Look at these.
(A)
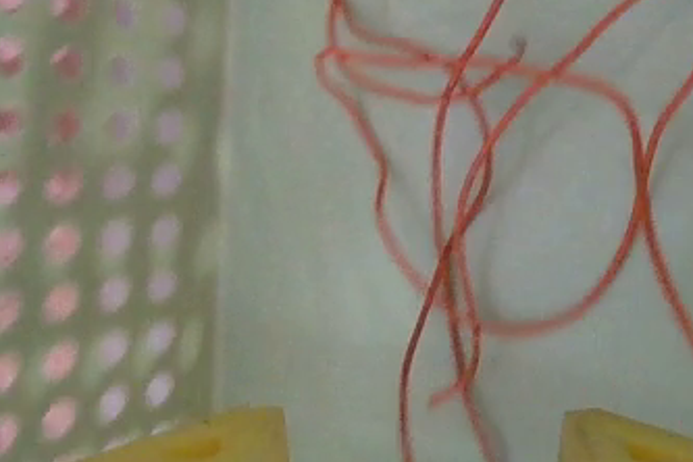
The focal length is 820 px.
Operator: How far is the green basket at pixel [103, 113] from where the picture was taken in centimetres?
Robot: 21.2 cm
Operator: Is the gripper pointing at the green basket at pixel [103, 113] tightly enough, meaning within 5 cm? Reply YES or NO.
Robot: NO
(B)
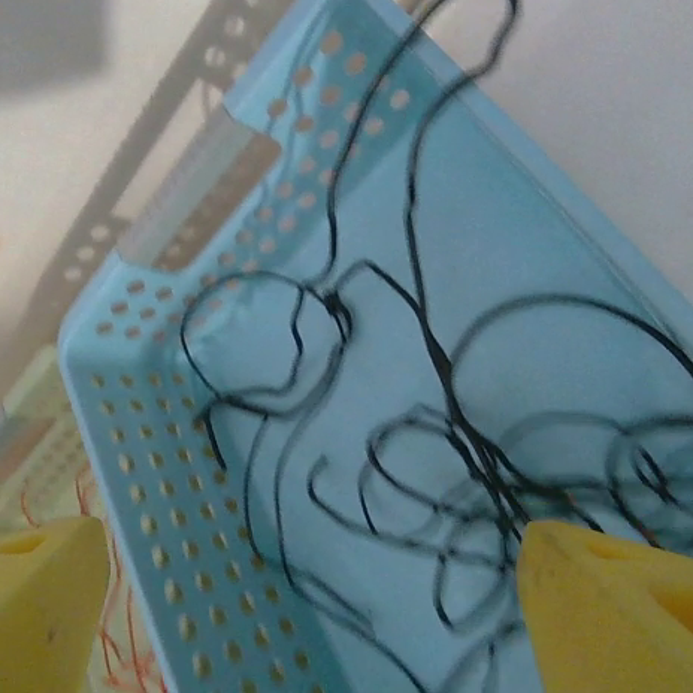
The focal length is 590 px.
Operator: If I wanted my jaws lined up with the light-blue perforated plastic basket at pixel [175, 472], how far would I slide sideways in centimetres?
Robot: 6.4 cm left
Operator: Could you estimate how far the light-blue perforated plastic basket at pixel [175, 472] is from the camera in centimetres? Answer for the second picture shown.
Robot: 27.6 cm
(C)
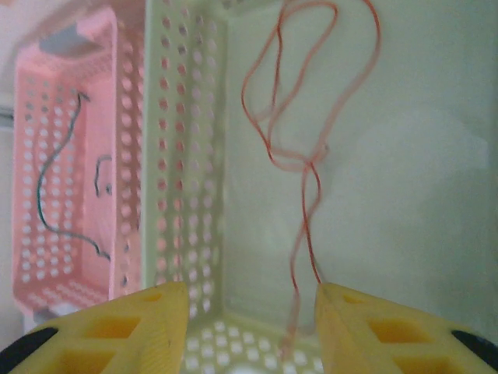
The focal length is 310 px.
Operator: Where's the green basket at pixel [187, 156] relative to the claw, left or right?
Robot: left
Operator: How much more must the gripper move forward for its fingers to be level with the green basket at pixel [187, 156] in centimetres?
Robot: 16.2 cm
